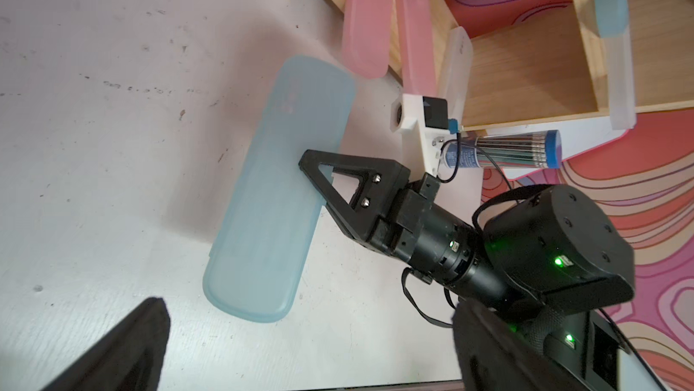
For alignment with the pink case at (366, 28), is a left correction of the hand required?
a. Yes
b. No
b
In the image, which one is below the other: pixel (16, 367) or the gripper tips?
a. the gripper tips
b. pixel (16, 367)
b
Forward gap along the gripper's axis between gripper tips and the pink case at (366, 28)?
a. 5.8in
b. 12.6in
b
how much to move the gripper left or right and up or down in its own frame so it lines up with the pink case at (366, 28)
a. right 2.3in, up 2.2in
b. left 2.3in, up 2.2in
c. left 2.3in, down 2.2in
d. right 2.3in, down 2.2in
a
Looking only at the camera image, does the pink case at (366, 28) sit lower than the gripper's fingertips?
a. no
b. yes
a
